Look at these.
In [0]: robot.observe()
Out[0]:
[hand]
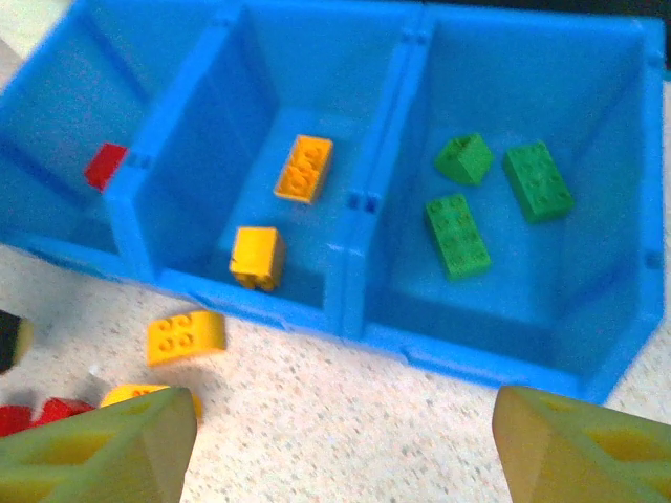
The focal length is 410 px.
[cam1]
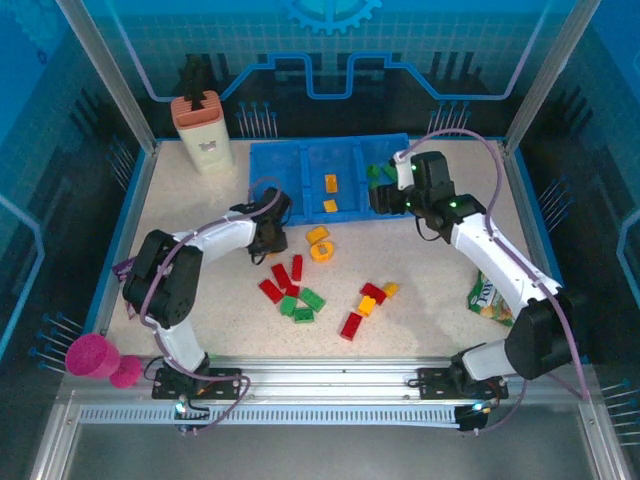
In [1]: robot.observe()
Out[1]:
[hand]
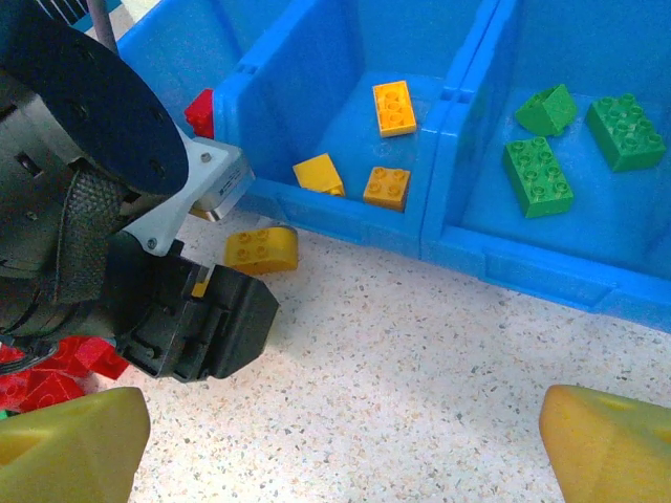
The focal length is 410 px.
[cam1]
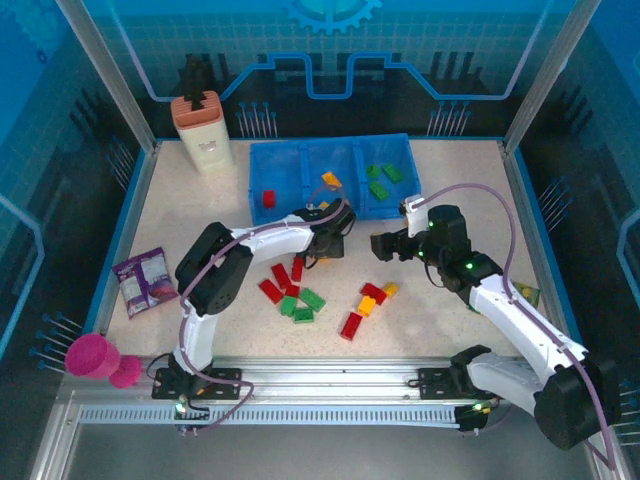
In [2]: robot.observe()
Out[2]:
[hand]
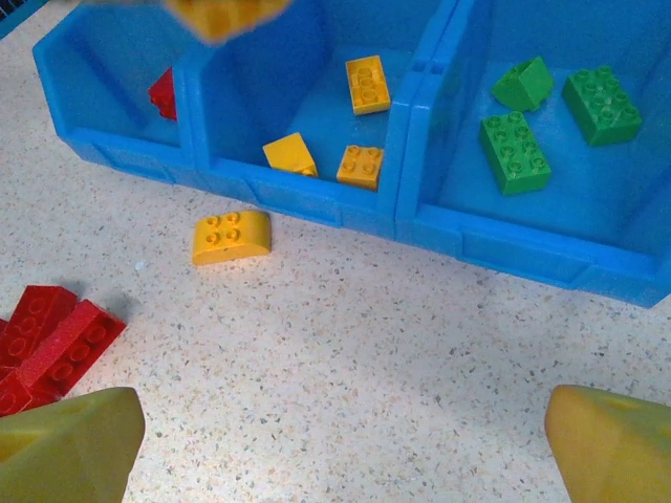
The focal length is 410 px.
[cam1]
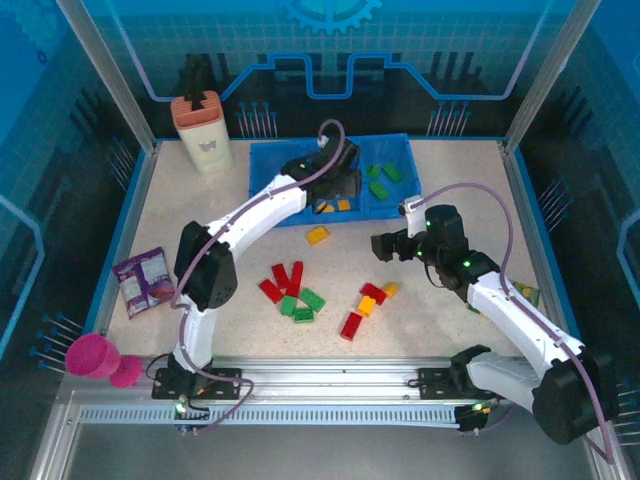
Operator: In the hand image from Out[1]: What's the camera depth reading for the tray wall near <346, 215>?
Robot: The camera is 28.3cm from the tray wall near <346, 215>.
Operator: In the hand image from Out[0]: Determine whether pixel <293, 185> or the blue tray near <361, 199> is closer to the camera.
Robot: The blue tray near <361, 199>, by the look of it.
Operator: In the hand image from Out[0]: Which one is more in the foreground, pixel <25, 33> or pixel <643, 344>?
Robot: Looks like pixel <643, 344>.
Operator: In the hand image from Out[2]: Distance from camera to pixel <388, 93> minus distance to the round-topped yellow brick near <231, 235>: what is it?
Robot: My estimate is 6.6cm.
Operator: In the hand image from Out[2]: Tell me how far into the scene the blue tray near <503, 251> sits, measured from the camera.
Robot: Its depth is about 24.7cm.
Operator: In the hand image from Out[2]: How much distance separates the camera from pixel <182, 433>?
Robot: Maybe 26.5cm.
